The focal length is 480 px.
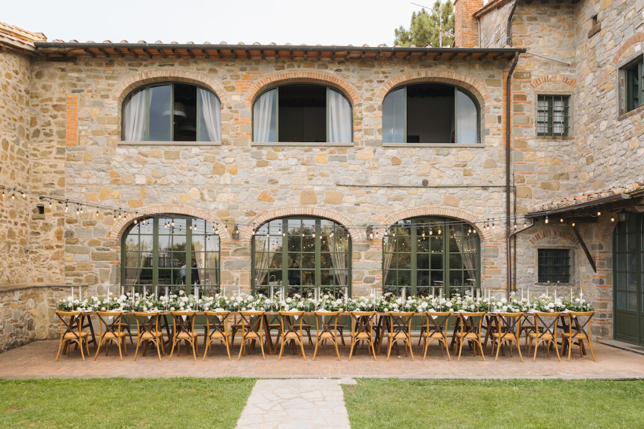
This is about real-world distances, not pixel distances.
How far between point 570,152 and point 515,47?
249 centimetres

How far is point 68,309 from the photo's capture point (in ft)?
25.8

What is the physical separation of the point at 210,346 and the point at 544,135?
8.03m

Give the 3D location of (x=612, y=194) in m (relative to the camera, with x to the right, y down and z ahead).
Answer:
(4.50, -0.31, 7.46)

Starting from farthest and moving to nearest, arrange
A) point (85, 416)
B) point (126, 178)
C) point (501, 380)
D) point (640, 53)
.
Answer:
point (126, 178), point (640, 53), point (501, 380), point (85, 416)

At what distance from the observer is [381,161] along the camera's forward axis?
1002 cm

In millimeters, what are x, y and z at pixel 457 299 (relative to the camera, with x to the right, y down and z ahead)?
(2293, 1447, 8133)

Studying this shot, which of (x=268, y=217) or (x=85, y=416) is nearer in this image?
(x=85, y=416)

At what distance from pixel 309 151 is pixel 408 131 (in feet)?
7.10

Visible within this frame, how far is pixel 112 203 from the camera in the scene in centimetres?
977

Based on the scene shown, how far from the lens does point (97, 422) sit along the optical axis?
5023 millimetres

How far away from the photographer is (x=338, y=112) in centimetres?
1026

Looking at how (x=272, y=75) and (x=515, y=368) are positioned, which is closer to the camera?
(x=515, y=368)

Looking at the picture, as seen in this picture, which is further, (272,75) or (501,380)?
(272,75)

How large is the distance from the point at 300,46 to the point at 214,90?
2.00 m

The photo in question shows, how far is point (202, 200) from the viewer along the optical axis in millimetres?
9844

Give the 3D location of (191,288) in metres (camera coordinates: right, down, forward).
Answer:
(-2.70, 1.53, 9.94)

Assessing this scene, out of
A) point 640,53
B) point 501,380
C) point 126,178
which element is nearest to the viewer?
point 501,380

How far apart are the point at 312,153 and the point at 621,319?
22.5 feet

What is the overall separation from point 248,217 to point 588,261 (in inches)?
273

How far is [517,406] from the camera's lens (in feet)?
18.2

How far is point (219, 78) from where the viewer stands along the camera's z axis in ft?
32.6

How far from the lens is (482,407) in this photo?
552 cm
